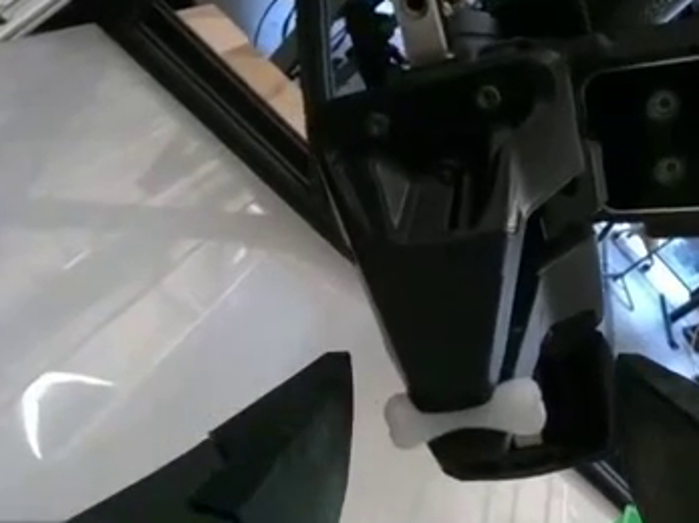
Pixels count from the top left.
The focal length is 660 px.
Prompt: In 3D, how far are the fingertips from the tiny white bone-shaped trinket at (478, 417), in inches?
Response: Approximately 0.3 in

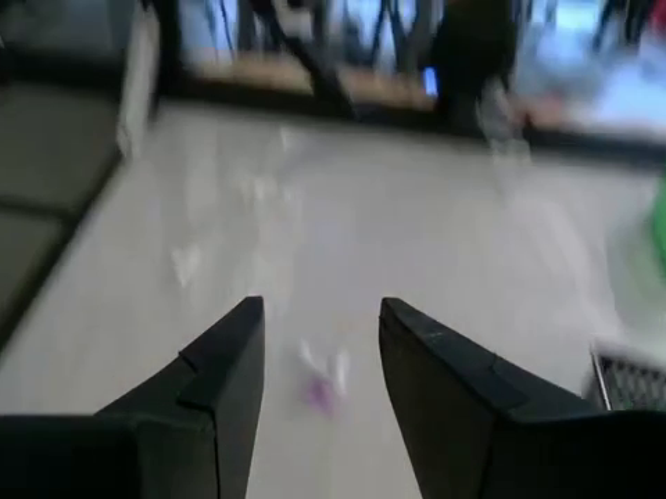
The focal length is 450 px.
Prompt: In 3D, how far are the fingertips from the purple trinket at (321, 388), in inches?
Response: Approximately 7.7 in

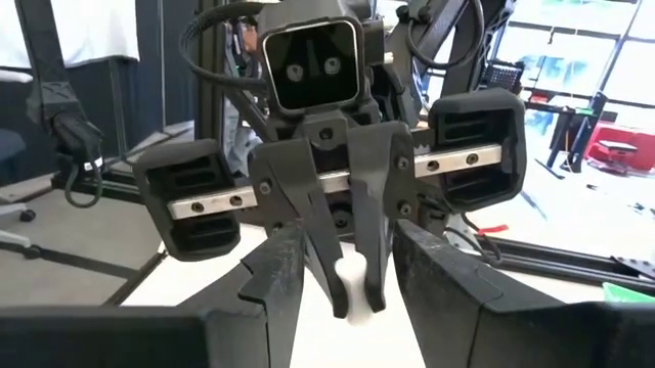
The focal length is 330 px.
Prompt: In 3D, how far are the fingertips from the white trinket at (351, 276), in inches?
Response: Approximately 0.5 in

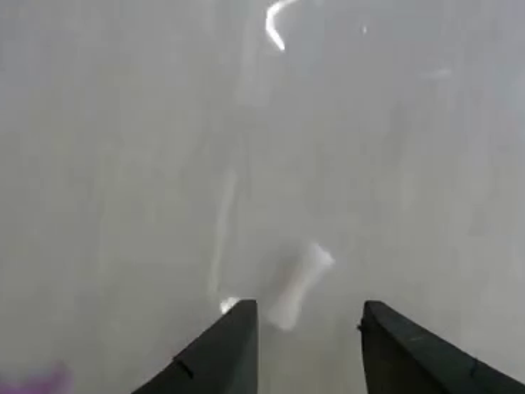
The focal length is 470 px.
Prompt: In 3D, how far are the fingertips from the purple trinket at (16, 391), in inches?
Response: Approximately 3.2 in

